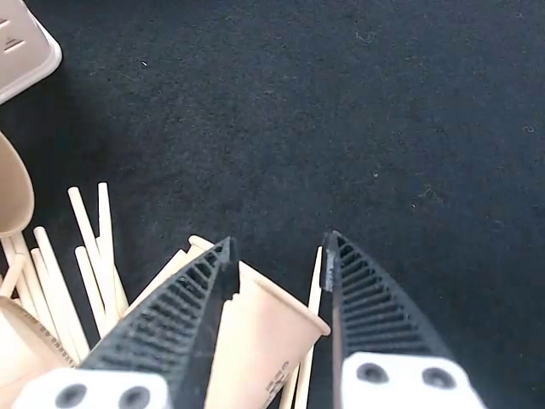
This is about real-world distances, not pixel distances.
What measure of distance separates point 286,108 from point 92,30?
14.8 cm

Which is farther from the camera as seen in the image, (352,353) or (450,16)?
(450,16)

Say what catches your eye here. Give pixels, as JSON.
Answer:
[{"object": "paper cup", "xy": [255, 336]}]

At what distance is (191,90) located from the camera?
25.5cm

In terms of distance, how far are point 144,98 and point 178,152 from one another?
4.7cm

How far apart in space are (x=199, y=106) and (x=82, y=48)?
9.5 cm

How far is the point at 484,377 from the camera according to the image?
0.19m

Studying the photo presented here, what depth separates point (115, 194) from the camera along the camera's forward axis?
230 mm

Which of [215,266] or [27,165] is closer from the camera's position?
[215,266]

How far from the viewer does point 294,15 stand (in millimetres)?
276

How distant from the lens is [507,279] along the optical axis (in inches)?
8.23

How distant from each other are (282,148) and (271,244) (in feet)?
0.20

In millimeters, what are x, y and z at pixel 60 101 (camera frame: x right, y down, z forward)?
(-135, -63, 253)

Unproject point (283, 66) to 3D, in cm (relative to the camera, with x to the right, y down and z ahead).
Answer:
(1.1, -8.9, 26.1)

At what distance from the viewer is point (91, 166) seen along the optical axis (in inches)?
9.33

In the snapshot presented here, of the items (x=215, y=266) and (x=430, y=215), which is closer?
(x=215, y=266)

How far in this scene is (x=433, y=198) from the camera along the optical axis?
0.23 metres

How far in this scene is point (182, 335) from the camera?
0.09 metres
